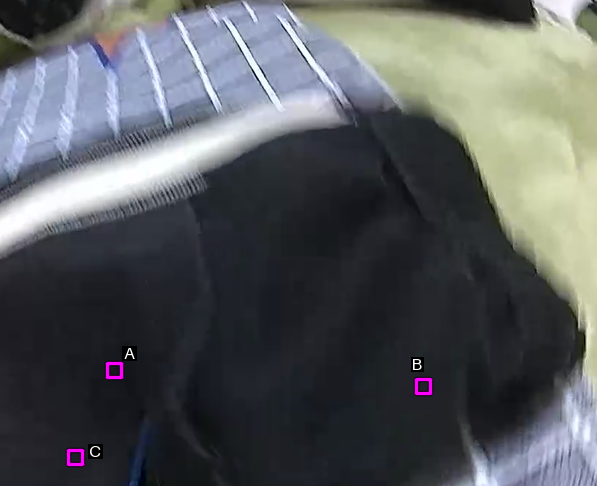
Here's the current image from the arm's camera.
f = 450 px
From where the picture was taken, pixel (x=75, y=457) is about 4.9 inches away.
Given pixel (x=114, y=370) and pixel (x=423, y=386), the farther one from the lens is pixel (x=114, y=370).
